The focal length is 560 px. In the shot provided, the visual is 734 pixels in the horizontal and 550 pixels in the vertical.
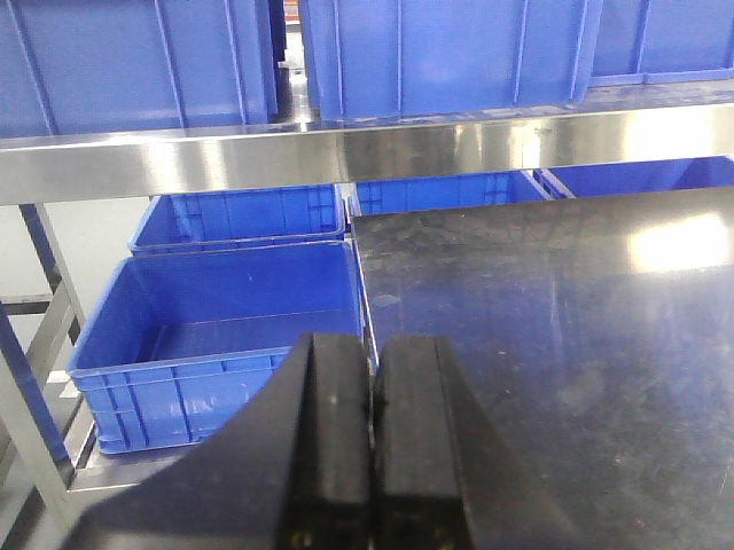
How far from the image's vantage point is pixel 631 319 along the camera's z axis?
0.45 metres

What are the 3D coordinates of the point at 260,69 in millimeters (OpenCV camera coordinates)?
(-96, -185, 582)

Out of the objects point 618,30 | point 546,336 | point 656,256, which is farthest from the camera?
point 618,30

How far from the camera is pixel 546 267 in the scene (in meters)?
0.51

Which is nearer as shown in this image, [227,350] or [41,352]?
[227,350]

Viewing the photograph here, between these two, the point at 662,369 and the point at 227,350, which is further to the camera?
the point at 227,350

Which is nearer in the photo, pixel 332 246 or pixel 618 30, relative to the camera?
pixel 618 30

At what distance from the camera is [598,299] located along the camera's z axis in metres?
0.47

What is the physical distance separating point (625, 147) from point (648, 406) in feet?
1.03

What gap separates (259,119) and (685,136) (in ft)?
1.45

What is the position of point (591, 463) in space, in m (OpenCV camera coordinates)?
(0.137, 0.124, 0.330)

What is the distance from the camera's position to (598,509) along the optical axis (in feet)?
1.00

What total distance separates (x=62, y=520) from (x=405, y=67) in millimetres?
793

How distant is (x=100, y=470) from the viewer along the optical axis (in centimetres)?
82.5

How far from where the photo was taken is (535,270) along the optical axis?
50.7 centimetres

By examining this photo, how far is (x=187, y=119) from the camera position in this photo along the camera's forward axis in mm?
596

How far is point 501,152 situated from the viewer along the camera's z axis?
1.862 feet

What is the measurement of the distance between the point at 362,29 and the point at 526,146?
204mm

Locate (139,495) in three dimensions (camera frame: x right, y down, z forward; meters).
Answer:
(-0.024, 0.028, 0.064)

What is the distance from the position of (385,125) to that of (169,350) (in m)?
0.67

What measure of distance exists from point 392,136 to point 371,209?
0.65 m

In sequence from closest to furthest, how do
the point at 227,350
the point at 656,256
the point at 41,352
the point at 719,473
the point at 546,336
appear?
the point at 719,473 < the point at 546,336 < the point at 656,256 < the point at 227,350 < the point at 41,352

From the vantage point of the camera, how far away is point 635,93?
66.0 centimetres
